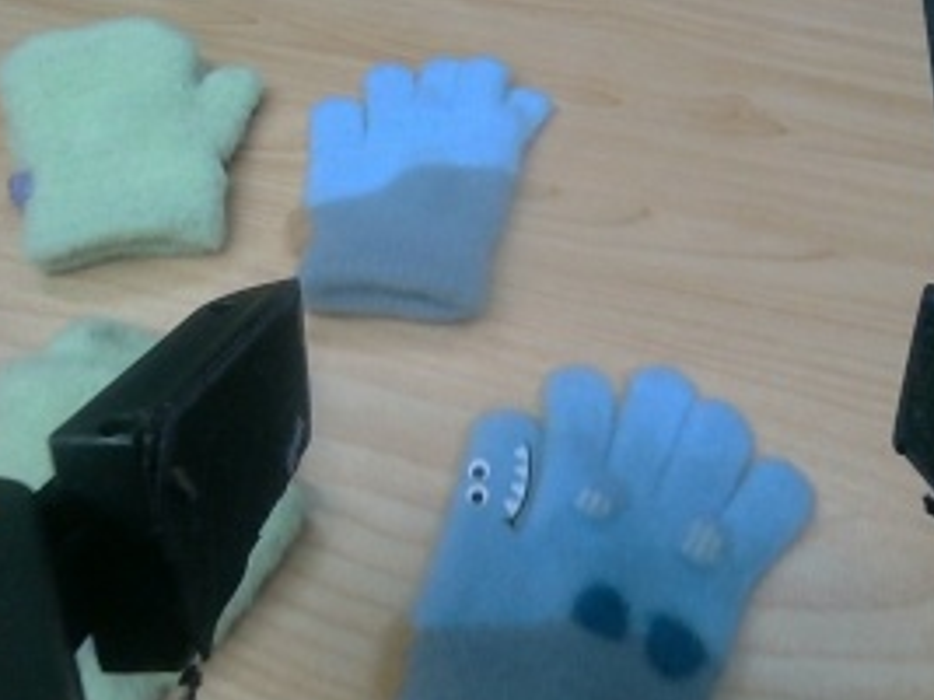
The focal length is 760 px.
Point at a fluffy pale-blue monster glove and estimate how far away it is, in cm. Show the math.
Location: (418, 148)
Edges: (309, 178), (512, 192)
Size in pixels = √((512 - 309)² + (192 - 178)²) = 203 px
Physical size ≈ 7.1 cm
Distance = focal length · physical size / size in pixels = 760 · 7.1 / 203 = 26.6 cm
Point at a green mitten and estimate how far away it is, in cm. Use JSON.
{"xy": [127, 120], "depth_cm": 25.7}
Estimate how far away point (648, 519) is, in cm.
19.1
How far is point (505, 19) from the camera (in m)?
0.342
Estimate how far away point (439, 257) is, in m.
0.230
